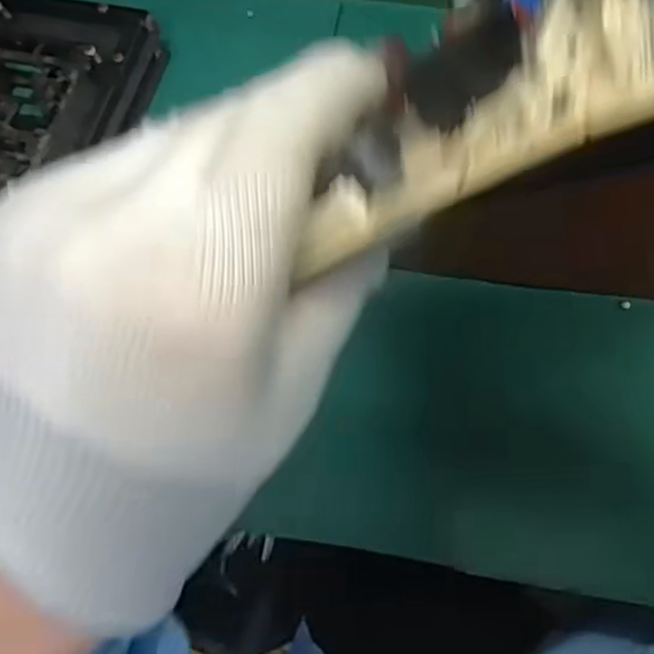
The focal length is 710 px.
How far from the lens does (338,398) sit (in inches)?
14.24

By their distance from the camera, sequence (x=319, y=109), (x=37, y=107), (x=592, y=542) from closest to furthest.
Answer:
(x=319, y=109) → (x=592, y=542) → (x=37, y=107)

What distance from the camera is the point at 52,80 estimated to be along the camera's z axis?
45.3cm

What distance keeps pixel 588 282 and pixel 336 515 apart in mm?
178

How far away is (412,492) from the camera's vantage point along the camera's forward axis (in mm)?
361

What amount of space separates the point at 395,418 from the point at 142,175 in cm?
24.6

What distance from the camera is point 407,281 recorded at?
1.212 ft

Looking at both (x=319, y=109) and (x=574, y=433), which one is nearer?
(x=319, y=109)

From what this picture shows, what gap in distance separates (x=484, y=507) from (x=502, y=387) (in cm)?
6.1

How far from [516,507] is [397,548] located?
6.4 centimetres

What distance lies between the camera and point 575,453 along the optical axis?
36.1 cm

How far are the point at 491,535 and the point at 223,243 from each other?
0.905 feet

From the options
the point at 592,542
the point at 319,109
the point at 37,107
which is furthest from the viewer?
the point at 37,107

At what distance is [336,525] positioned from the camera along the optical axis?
1.157 ft

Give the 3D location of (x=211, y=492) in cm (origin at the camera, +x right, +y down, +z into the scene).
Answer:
(-2.3, 3.4, 15.8)

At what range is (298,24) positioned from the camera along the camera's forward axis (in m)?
0.472

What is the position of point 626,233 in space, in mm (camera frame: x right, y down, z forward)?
(158, -49, 355)

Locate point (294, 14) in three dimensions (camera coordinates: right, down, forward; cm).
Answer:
(-2.2, -21.5, 47.4)

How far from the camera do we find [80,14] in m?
0.452

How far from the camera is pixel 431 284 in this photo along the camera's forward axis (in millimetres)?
371

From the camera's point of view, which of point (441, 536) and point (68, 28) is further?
point (68, 28)

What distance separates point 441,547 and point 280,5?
361 mm

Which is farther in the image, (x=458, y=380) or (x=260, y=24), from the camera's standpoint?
(x=260, y=24)
